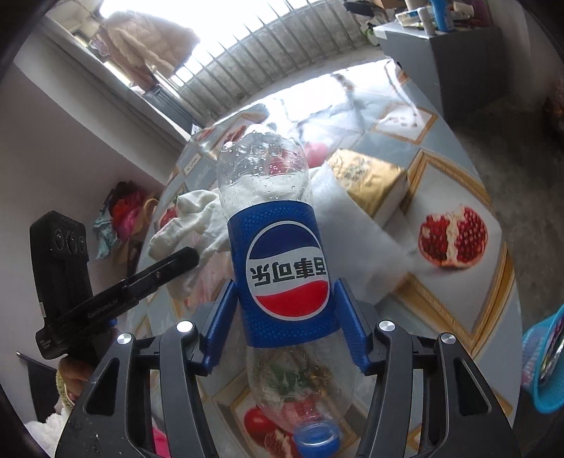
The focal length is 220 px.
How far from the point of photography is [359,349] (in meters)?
0.07

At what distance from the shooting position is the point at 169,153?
1.18 metres

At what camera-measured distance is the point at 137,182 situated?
1.05 m

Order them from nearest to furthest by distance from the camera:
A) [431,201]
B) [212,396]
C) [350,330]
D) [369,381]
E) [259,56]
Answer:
[350,330], [369,381], [431,201], [212,396], [259,56]

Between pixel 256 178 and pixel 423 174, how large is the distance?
0.497ft

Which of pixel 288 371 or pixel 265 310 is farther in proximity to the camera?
pixel 288 371

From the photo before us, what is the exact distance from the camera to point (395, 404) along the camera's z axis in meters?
0.04

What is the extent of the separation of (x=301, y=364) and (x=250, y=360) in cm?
5.5

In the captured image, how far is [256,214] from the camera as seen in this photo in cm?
12.1

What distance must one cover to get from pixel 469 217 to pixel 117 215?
4.617ft

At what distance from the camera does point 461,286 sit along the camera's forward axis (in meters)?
0.12

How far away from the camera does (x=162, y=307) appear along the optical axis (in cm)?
29.6

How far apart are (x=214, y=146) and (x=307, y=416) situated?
1.687 ft

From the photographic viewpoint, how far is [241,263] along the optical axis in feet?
0.38

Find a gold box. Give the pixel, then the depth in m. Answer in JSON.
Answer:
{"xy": [370, 180], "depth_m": 0.162}

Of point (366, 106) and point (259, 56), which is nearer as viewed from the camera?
point (366, 106)

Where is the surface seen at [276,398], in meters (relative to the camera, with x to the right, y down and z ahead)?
(-0.011, 0.146, 0.150)

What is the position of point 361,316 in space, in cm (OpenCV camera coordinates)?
(3.1, 3.5, 8.4)

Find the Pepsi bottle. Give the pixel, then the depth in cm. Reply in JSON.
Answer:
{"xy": [282, 261], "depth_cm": 11.1}
